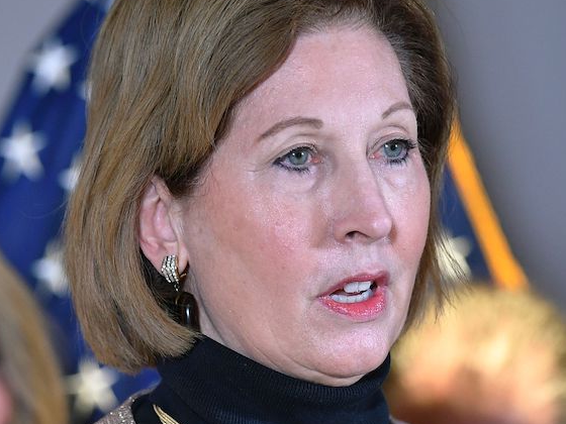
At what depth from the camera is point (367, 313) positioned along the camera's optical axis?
11.0 ft

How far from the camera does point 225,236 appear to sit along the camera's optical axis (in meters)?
3.41

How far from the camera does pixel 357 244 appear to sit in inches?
131

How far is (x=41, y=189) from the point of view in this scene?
23.3 feet

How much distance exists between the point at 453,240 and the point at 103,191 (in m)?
3.63

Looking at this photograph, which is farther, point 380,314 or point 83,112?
point 83,112

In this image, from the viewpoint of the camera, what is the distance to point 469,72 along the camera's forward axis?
7771 mm

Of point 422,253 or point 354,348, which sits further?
point 422,253

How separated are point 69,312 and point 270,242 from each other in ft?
13.0

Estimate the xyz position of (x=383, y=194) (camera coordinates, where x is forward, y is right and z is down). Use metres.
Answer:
(3.38, 0.12, -0.02)

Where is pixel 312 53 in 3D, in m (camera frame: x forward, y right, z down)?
(3.43, 0.03, -0.19)

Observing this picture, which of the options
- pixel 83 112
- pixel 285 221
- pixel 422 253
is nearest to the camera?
pixel 285 221

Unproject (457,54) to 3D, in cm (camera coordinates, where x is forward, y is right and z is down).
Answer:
(777, 46, -42)

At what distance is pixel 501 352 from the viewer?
6190mm

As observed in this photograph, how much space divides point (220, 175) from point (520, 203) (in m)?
4.41

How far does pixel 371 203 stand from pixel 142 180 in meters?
0.35

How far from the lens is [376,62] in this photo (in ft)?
11.5

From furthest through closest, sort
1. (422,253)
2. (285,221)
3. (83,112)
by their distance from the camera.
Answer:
(83,112), (422,253), (285,221)

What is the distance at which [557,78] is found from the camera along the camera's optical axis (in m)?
7.78

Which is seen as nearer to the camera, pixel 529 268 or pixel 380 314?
pixel 380 314

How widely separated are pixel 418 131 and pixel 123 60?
0.55 metres

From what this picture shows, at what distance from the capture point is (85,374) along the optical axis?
7200 millimetres

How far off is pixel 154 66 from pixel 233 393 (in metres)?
0.40
